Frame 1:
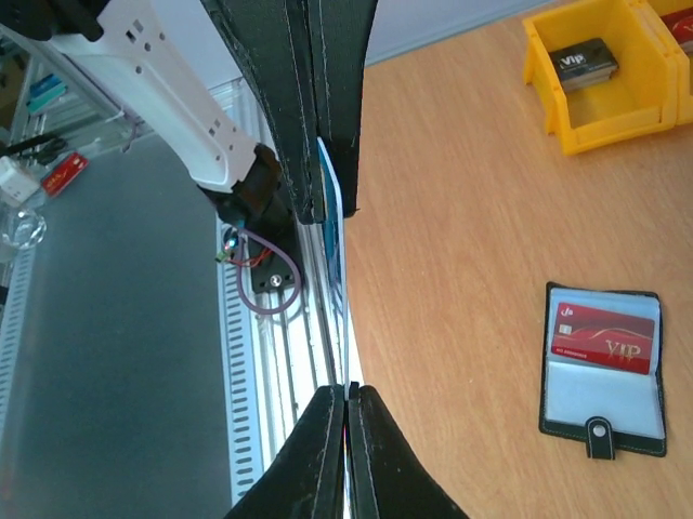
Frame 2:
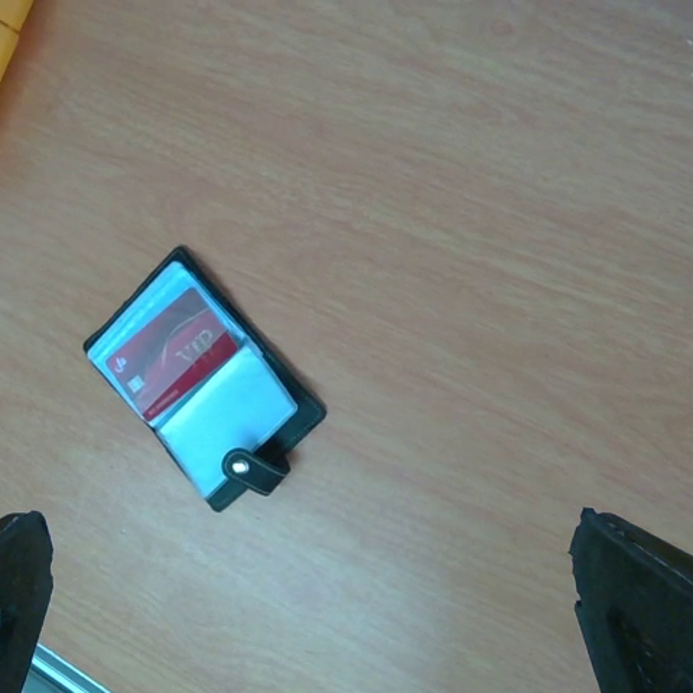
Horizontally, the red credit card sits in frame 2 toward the left.
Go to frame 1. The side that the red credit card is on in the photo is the right.
